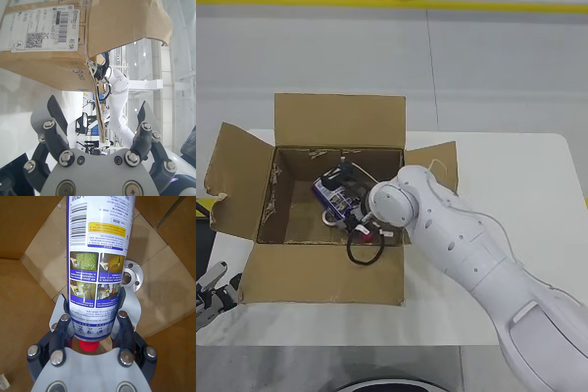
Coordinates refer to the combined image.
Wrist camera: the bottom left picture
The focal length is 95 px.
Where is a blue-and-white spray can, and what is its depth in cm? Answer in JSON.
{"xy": [98, 255], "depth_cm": 7.3}
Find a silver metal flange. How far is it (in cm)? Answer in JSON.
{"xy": [132, 276], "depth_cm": 15.6}
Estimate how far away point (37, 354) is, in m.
0.063
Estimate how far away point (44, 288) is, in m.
0.201
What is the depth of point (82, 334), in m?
0.098
